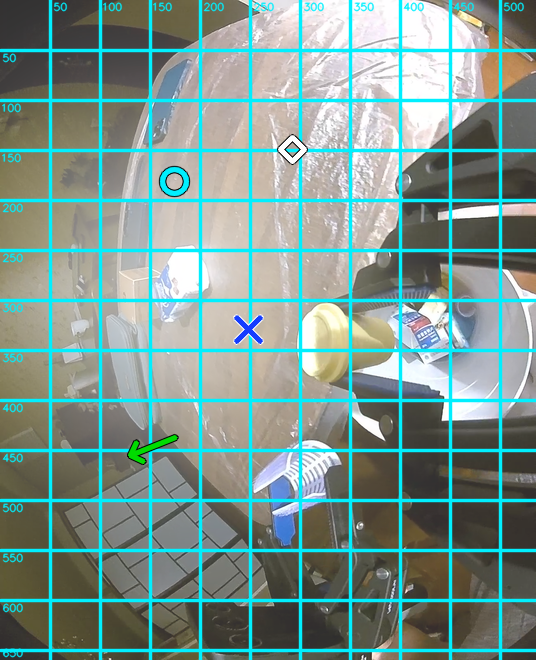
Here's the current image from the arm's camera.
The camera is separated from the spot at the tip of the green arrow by 2.876 meters.
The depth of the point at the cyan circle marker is 0.247 meters.
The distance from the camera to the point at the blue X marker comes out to 0.235 meters.
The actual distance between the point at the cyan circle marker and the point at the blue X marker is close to 0.209 meters.
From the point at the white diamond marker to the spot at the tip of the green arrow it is 3.846 meters.
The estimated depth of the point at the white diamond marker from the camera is 0.155 meters.
